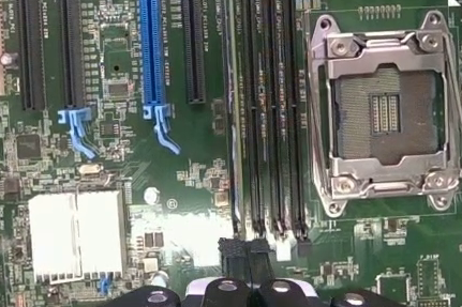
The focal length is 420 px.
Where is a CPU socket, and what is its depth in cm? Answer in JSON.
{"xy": [388, 129], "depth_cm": 21.4}
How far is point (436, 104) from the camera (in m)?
0.214
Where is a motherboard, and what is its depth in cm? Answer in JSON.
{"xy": [281, 41], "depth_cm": 21.4}
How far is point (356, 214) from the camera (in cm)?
21.8
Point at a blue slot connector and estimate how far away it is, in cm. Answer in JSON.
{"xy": [157, 110], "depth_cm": 20.1}
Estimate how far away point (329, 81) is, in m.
0.211
